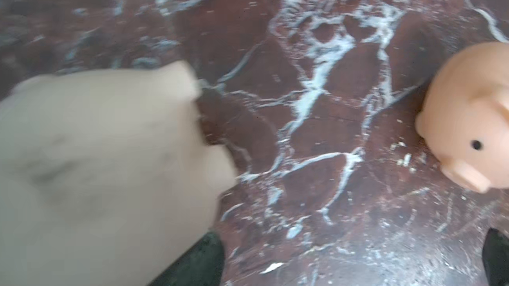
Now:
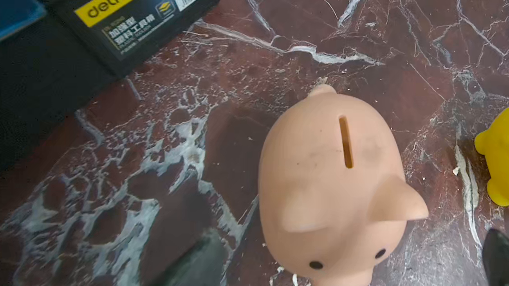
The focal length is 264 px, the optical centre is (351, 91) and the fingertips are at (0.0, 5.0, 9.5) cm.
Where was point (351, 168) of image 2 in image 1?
out of view
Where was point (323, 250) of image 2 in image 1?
[489, 139]
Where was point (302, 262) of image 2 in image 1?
[466, 136]
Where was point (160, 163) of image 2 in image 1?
[364, 19]
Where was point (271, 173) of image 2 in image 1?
[472, 71]
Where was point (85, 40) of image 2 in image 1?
out of view
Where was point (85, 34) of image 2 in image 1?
out of view
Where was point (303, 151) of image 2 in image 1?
out of view
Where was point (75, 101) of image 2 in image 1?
out of view
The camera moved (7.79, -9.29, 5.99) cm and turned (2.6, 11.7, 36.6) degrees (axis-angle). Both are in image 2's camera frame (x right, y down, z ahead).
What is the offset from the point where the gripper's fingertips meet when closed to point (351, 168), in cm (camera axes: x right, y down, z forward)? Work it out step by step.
Same point in image 1: out of view, so can't triangulate
Depth by eye ≈ 15.1 cm
Right of the camera ≈ 0.0 cm
Down from the camera ≈ 4.1 cm
Offset = (right, down, depth) - fingertips = (0.0, 4.1, 15.1) - (0.0, 5.0, 9.5) = (0.0, -0.9, 5.6) cm
Is that point where the fingertips would close? no
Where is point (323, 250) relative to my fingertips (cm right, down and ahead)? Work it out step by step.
Same point in image 1: (489, 139)
Lens distortion: small
Without the rotation = (489, 139) rotated by (-2.6, -11.7, -36.6) degrees = (434, 77)
Shift in y = 77 - 250 = -173 px
Pixels from centre = 77 - 91 = -14 px
Depth = (focal length · move down - pixels from centre · move ahead) / shift = (264 · (-9.29) - (-14) · 5.99) / (-173) = (-2452.56 - (-83.86)) / (-173) = -2368.7 / (-173) = 13.7 cm
Right of the camera ≈ -1.5 cm
Down from the camera ≈ 7.7 cm
Offset = (right, down, depth) - fingertips = (-1.5, 7.7, 13.7) - (0.0, 5.0, 9.5) = (-1.5, 2.7, 4.2) cm
Is that point where the fingertips would close? no
